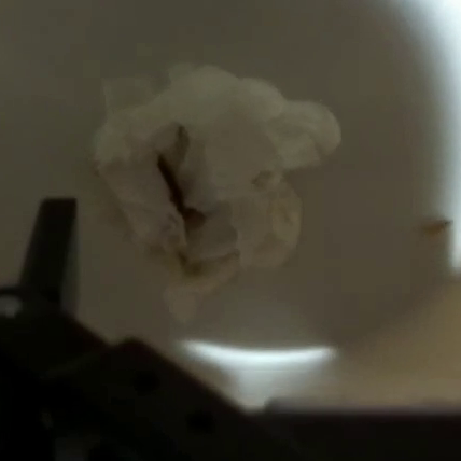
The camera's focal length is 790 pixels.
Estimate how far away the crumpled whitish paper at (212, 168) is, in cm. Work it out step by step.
Real size ≈ 5.3 cm
Edges: (122, 217), (325, 107)
Size in pixels = √((325 − 122)² + (217 − 107)²) = 231 px
Distance from the camera = focal length × real size / size in pixels = 790 × 5.3 / 231 = 18.1 cm
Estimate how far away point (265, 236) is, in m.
0.178
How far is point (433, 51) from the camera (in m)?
0.208
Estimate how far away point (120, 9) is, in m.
0.205
